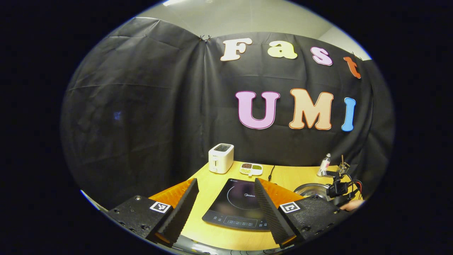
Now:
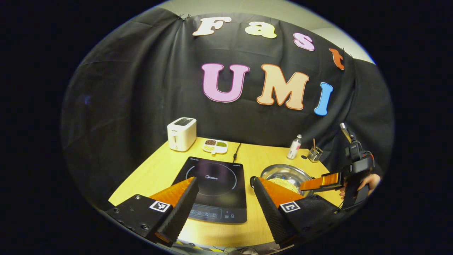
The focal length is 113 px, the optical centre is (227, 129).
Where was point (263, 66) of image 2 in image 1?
[292, 91]
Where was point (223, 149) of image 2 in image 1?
[258, 171]
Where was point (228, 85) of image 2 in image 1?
[262, 113]
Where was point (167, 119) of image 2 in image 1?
[206, 144]
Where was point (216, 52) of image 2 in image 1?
[247, 80]
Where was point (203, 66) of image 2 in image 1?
[237, 94]
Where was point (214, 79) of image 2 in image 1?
[248, 107]
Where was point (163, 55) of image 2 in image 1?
[197, 83]
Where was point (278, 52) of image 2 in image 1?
[302, 73]
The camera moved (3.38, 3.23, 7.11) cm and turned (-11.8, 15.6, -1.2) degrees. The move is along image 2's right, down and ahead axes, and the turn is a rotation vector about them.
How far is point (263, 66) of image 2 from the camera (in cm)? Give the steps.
Same point in image 1: (292, 91)
Lens distortion: too large to triangulate
Estimated depth: about 58.7 cm
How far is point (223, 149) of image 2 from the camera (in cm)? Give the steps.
Same point in image 1: (258, 171)
Lens distortion: too large to triangulate
Estimated depth: about 67.4 cm
